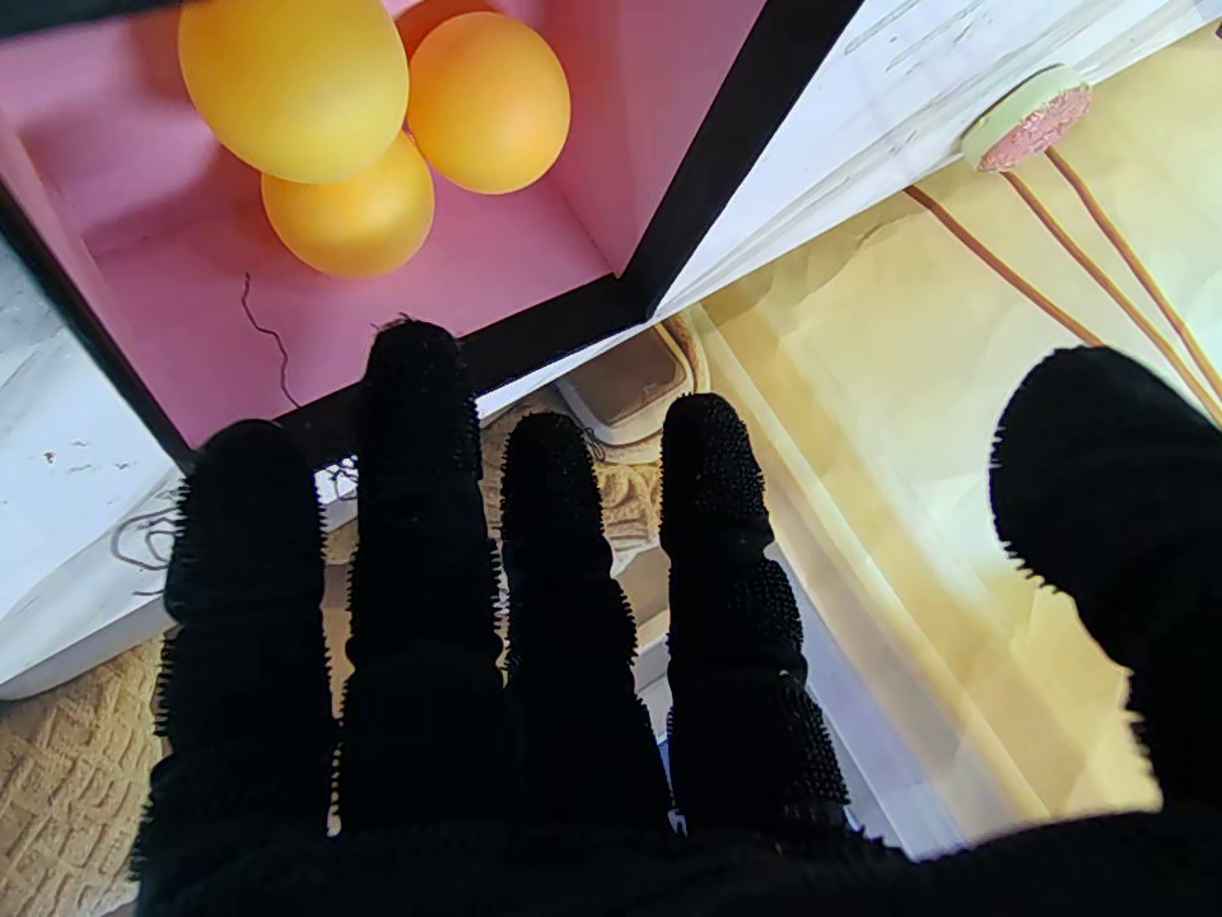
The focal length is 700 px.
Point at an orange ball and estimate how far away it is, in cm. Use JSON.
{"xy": [350, 224], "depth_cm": 15.6}
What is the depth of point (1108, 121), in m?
0.654
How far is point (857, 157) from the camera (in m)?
0.434
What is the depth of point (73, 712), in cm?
52.9
